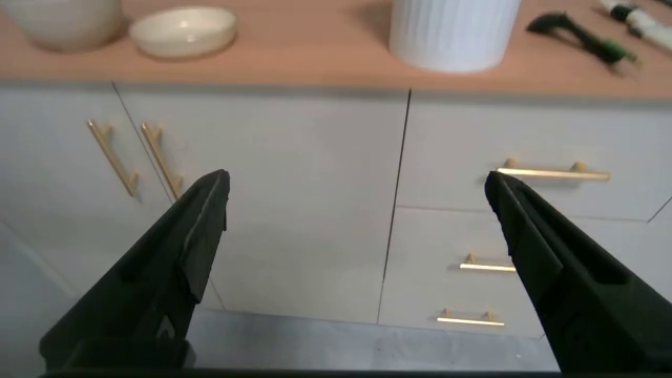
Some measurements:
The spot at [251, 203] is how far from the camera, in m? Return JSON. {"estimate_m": 0.569}
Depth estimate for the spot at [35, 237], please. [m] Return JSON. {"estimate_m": 0.711}
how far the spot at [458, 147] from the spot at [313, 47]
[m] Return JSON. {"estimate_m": 0.224}
